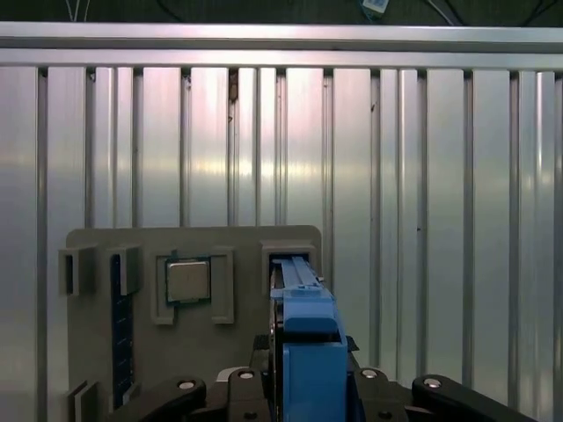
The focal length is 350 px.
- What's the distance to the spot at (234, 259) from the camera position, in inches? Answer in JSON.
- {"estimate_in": 11.1}
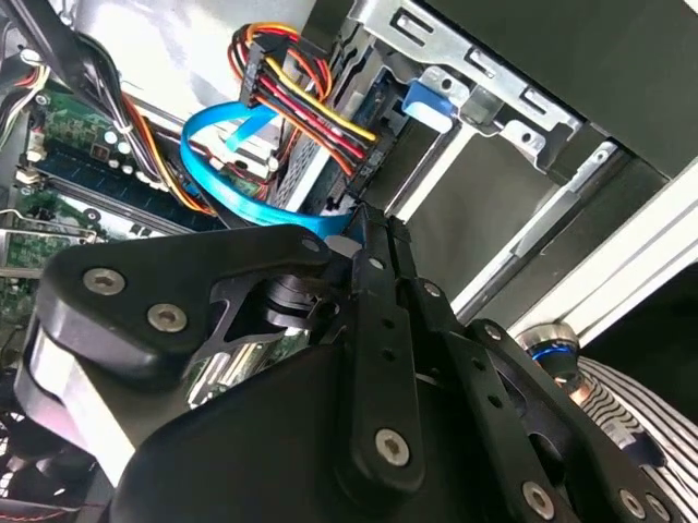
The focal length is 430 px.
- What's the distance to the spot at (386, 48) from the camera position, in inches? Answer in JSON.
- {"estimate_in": 5.8}
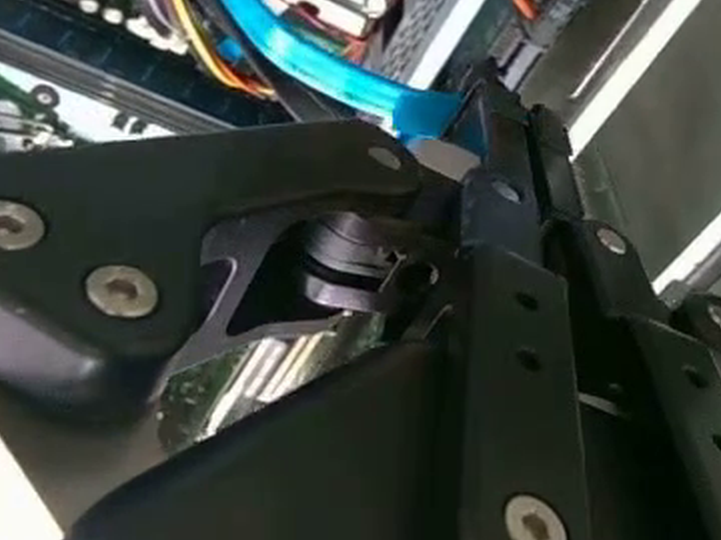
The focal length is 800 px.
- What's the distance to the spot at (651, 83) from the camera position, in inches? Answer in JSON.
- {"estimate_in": 10.8}
